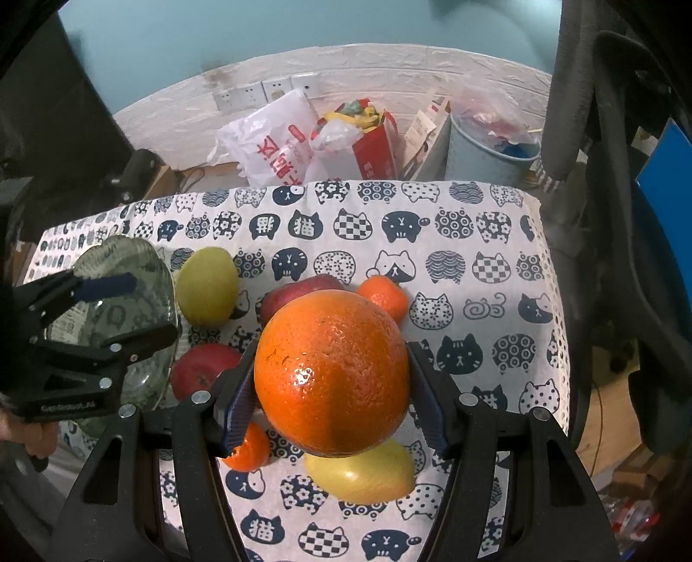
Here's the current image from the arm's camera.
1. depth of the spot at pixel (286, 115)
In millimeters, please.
609 millimeters
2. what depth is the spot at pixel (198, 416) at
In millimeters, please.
64 millimeters
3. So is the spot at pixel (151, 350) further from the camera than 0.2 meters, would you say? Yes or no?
no
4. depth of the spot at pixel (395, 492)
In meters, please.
0.130 meters
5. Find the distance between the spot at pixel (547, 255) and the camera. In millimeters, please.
207 millimeters
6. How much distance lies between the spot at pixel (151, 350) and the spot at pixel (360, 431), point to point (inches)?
5.1 inches
